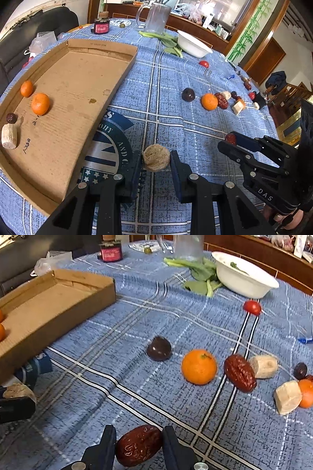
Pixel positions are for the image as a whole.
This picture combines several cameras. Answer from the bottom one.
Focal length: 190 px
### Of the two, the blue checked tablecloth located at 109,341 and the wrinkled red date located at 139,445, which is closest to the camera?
Comparing the blue checked tablecloth located at 109,341 with the wrinkled red date located at 139,445, the nearer to the camera is the wrinkled red date.

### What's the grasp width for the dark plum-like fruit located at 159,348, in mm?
The real-world width of the dark plum-like fruit located at 159,348 is close to 27 mm.

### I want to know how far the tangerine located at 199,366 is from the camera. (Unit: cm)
From the viewpoint of this photo, the tangerine located at 199,366 is 17.0 cm away.

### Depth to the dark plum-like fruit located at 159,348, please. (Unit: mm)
The range from the camera to the dark plum-like fruit located at 159,348 is 197 mm.

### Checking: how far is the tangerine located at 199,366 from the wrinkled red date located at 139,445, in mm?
Between the tangerine located at 199,366 and the wrinkled red date located at 139,445, the distance is 99 mm.

